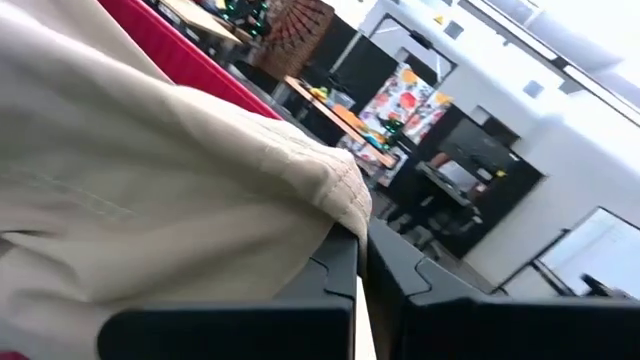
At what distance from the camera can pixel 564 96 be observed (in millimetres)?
3623

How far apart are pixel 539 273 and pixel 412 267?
4.306 m

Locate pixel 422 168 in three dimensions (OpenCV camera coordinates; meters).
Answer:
(0.902, -0.102, 2.836)

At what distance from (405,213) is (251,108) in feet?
9.586

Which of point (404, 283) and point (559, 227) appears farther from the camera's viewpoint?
point (559, 227)

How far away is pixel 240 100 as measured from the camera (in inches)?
22.92

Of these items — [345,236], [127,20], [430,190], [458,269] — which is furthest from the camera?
[458,269]

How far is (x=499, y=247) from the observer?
405.5 cm

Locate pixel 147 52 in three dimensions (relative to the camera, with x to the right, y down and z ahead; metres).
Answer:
(-0.330, -0.245, 0.619)

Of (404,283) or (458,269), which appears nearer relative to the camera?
(404,283)

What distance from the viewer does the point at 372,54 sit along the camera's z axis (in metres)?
3.407

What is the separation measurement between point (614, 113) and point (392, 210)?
2161 mm

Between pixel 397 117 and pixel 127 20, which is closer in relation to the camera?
pixel 127 20

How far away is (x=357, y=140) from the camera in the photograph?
278.0cm

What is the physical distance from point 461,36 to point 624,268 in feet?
9.124

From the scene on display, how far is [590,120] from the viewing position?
3565 millimetres

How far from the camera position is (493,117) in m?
3.837

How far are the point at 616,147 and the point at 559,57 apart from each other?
1371mm

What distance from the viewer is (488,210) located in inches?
160.98

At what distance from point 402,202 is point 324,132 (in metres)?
1.081

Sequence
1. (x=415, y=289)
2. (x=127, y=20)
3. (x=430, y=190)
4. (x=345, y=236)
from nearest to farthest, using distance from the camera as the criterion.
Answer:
1. (x=415, y=289)
2. (x=345, y=236)
3. (x=127, y=20)
4. (x=430, y=190)

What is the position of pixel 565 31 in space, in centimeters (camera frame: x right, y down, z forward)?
(264.6, -159.6, 345.1)

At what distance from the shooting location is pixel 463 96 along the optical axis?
3.866 meters
